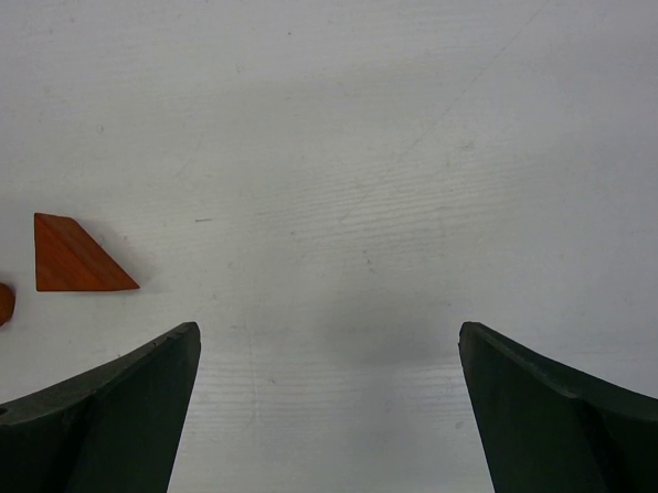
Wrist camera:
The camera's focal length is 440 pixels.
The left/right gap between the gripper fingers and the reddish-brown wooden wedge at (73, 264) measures 13.2 cm left.
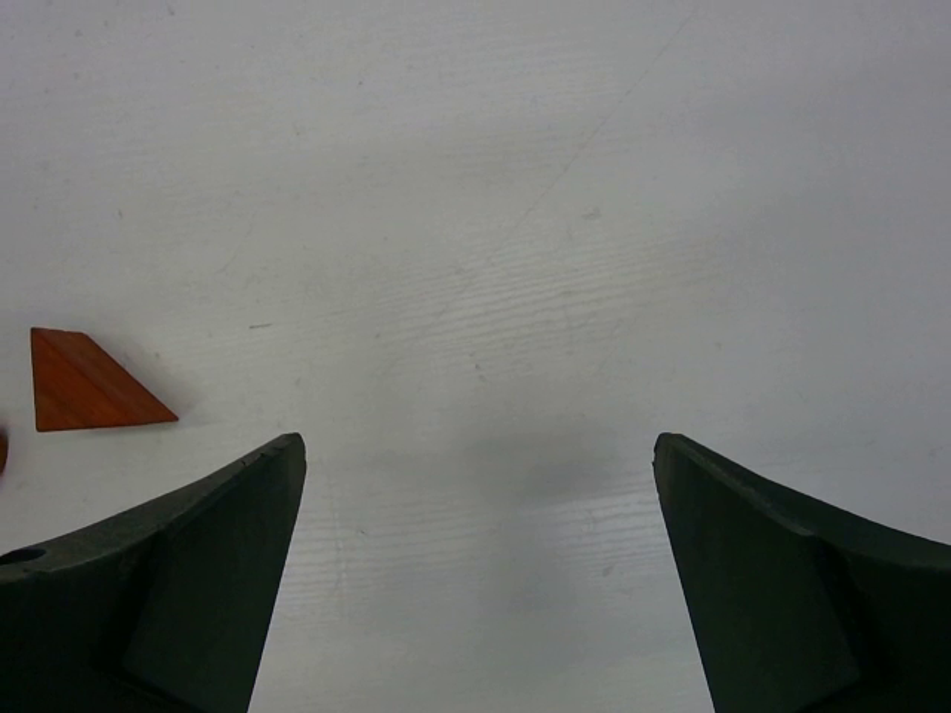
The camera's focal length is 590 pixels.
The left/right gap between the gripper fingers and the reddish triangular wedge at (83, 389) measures 15.6 cm left.
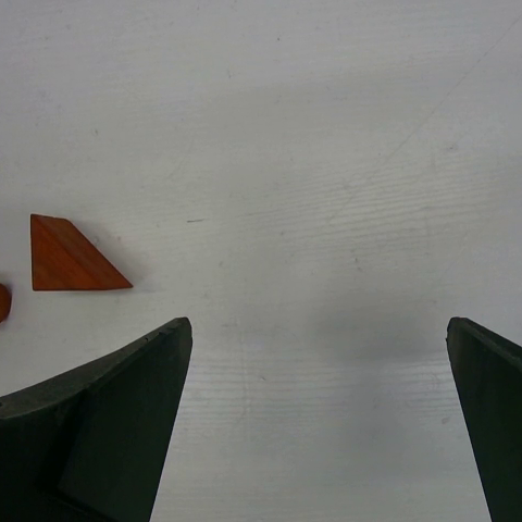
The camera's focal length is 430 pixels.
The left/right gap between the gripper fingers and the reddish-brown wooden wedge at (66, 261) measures 13.4 cm left.
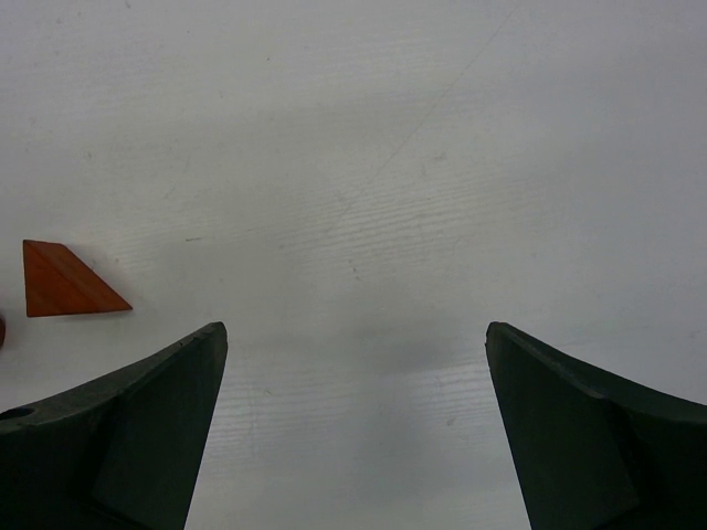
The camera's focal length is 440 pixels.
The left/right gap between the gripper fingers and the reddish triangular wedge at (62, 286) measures 15.7 cm left.
